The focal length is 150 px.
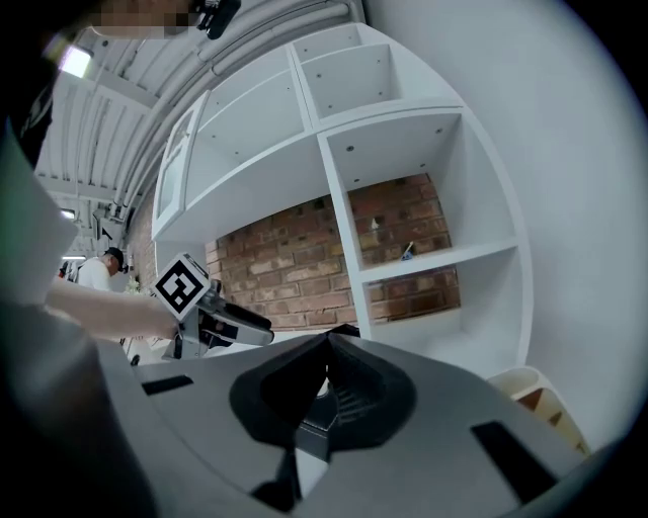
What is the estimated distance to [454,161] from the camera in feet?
0.768

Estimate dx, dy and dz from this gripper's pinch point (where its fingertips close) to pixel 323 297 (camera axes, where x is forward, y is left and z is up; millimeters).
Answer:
(421, 3, -81)

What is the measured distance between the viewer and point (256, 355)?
0.066 metres

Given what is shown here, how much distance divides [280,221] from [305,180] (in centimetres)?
25.6

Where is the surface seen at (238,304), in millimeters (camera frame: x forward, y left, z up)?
(648, 414, -208)

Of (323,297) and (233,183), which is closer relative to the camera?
(233,183)

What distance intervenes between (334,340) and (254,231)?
632 millimetres

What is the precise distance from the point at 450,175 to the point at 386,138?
0.181 meters

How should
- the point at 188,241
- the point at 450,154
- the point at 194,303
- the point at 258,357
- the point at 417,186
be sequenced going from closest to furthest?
the point at 258,357, the point at 194,303, the point at 450,154, the point at 417,186, the point at 188,241

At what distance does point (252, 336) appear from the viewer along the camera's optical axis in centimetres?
19.4

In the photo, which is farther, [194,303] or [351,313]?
[351,313]

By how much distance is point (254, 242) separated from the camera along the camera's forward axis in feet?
2.014

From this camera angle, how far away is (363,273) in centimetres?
19.9

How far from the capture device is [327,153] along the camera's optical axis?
21.6 cm

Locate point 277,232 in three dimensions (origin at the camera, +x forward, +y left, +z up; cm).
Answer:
(58.0, 19.1, 10.9)

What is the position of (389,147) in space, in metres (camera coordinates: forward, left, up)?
(0.253, -0.126, 0.226)

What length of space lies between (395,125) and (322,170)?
0.184 metres

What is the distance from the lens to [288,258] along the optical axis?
1.863 ft

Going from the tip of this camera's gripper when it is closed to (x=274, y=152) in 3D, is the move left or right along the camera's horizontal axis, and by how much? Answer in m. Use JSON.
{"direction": "left", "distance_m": 0.088}

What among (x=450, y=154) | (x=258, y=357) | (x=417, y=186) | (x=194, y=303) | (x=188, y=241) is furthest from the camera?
(x=188, y=241)

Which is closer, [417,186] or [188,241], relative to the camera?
[417,186]

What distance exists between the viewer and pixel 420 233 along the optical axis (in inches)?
17.17

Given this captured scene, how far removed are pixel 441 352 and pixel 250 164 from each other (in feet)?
1.849

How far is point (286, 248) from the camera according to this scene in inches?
22.44

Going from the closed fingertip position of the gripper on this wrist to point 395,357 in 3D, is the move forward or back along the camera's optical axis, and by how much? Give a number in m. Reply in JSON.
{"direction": "back", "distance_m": 0.041}

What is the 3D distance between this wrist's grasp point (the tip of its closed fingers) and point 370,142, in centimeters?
31.3

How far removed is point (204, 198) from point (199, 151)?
262 mm
